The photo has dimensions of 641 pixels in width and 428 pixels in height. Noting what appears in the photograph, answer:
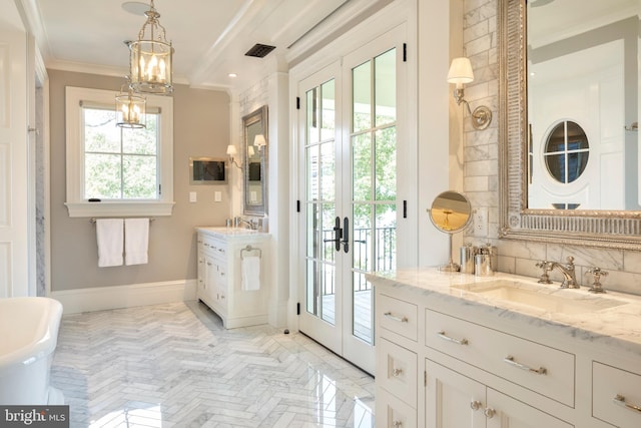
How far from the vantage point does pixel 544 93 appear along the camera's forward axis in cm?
191

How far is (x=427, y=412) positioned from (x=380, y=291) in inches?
20.9

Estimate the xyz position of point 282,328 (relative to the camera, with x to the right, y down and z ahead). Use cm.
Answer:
(-35, 107, 410)

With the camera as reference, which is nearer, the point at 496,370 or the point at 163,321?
the point at 496,370

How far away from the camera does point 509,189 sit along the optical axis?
205 centimetres

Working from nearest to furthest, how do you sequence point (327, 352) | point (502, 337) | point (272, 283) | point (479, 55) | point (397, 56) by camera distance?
1. point (502, 337)
2. point (479, 55)
3. point (397, 56)
4. point (327, 352)
5. point (272, 283)

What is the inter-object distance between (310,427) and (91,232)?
3562 millimetres

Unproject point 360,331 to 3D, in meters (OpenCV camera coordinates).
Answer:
(0.28, 0.83, 3.11)

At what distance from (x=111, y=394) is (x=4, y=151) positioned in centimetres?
192

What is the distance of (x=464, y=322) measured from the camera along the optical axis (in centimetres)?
157

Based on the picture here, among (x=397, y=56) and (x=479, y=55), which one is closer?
(x=479, y=55)

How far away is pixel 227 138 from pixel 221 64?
1.19 m

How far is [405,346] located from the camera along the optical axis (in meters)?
1.86

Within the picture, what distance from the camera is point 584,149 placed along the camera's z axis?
5.79 ft

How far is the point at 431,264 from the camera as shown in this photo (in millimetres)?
2354

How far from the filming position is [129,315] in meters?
4.61

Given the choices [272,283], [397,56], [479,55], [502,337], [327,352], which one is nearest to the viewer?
[502,337]

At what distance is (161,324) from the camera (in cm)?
428

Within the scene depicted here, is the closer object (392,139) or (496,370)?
(496,370)

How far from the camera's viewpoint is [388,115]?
109 inches

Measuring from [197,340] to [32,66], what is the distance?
255 centimetres

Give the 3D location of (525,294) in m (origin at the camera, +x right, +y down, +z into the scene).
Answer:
(0.85, 0.33, 1.81)

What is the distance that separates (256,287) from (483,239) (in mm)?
2415
